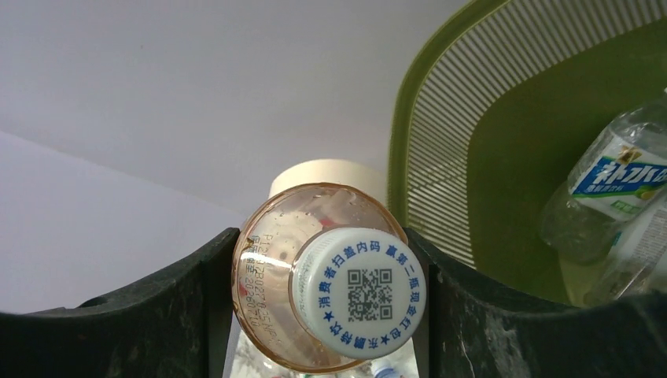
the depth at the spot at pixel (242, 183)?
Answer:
Around 85.7 centimetres.
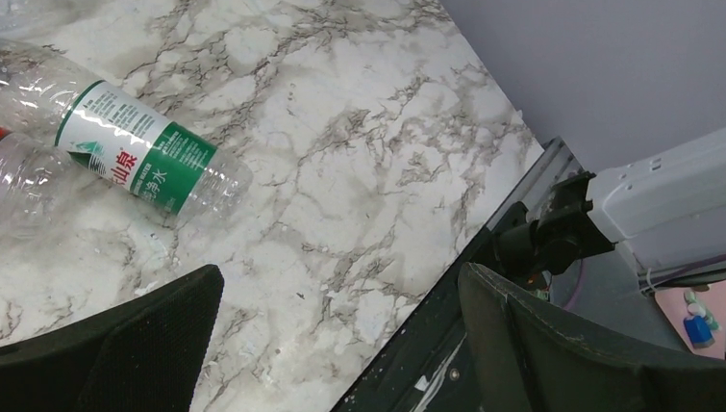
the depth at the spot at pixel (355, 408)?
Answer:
Around 37.0 centimetres.
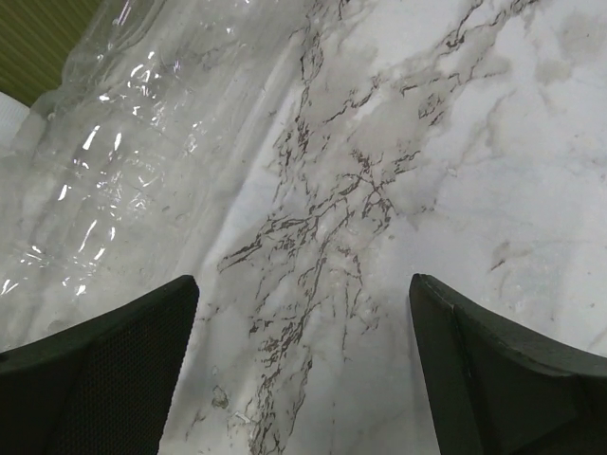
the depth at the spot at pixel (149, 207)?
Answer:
Around 18.5 centimetres.
